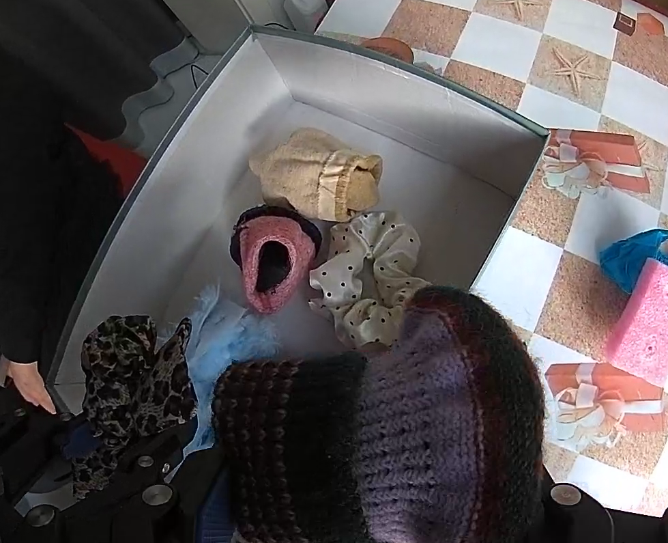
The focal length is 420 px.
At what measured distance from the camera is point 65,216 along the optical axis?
50.6cm

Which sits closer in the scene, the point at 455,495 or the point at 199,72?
the point at 455,495

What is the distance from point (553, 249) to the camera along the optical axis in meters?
0.263

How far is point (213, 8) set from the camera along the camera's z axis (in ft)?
2.855

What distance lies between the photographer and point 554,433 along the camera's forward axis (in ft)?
0.781

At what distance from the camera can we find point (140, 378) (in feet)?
0.551

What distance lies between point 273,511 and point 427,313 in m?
0.056

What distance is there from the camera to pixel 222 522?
7.8 cm

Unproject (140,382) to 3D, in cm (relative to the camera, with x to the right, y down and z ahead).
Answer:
(-8.6, 4.7, 16.8)

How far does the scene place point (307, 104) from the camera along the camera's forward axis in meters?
0.331

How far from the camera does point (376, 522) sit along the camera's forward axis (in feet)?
0.246

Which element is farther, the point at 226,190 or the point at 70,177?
the point at 70,177

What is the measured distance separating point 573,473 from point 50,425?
12.32 inches

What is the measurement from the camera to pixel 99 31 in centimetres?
80.3

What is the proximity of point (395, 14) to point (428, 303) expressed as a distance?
1.121ft

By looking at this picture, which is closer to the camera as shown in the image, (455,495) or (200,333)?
(455,495)

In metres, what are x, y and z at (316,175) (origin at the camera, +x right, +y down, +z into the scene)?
(-0.011, -0.061, 0.262)

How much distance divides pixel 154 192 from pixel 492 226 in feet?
0.745

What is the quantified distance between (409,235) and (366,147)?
86 mm

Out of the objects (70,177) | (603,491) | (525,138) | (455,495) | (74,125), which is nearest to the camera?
(455,495)

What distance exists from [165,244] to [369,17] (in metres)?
0.267

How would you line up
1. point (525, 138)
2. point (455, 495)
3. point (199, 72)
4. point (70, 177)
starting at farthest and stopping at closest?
point (199, 72) → point (70, 177) → point (525, 138) → point (455, 495)

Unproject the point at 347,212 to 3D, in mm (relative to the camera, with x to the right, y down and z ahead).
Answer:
(9, -38, 269)
